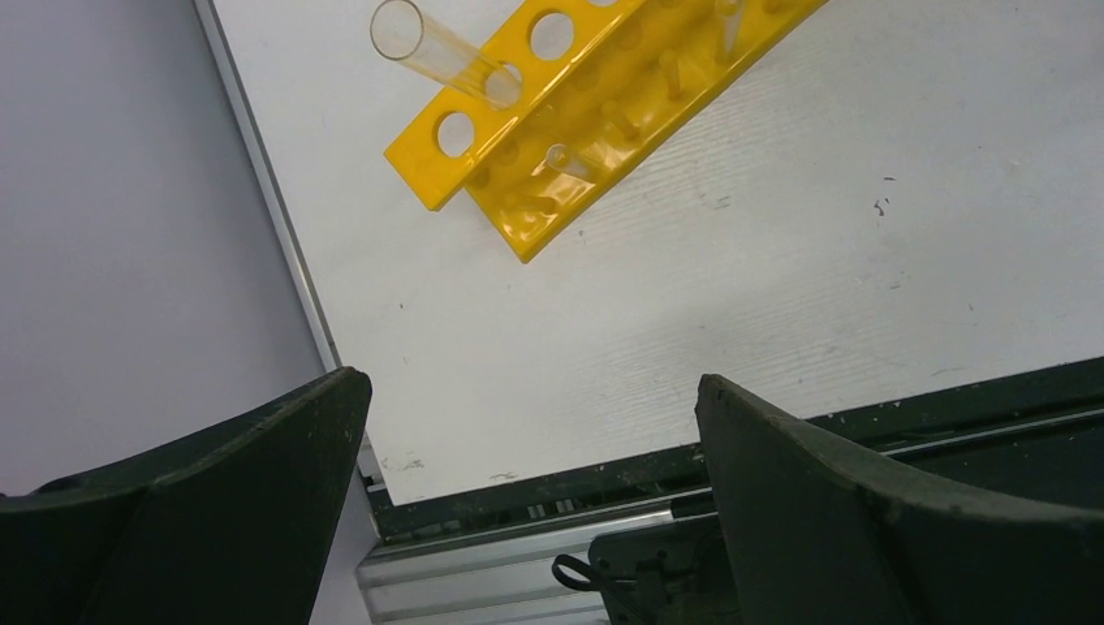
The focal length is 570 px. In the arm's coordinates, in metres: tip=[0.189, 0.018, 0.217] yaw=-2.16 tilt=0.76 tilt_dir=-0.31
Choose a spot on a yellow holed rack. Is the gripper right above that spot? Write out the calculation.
Yellow holed rack: pixel (660, 52)
Spot straight below the gripper: (630, 295)
Error right in the picture: about 0.015 m
Error up in the picture: about 0.138 m
Picture right, in the arm's axes = (cos(yaw), sin(yaw)) = (cos(-2.16), sin(-2.16)) = (-0.556, -0.831)
Picture up, in the arm's axes = (-sin(yaw), cos(yaw)) = (0.831, -0.556)
Move = error right * picture right + error up * picture up = 0.015 * (-0.556, -0.831) + 0.138 * (0.831, -0.556) = (0.106, -0.089) m
Target = tip + move = (0.189, 0.018) + (0.106, -0.089) = (0.295, -0.071) m
Distance to move = sqrt(0.106^2 + (-0.089)^2) = 0.138 m
Lined up (within 0.02 m)? 0.138 >= 0.02, so no
